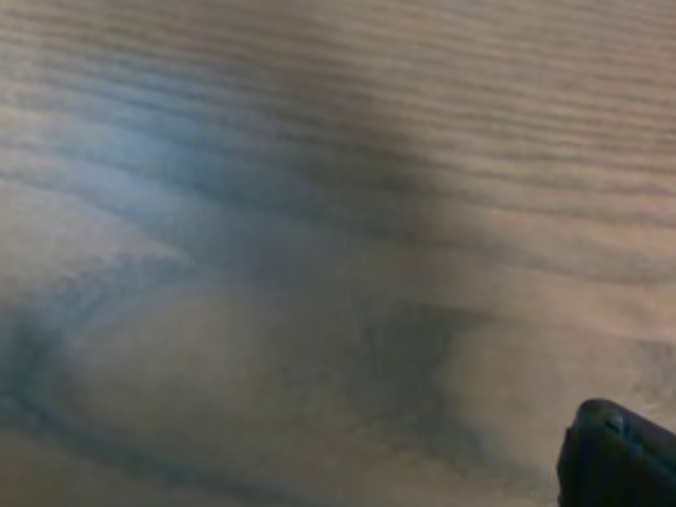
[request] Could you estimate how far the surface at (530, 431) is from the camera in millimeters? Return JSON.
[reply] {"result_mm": 203}
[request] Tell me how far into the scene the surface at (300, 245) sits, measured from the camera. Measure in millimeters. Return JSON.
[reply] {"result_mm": 195}
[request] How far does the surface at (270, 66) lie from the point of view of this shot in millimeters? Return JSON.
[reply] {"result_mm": 208}
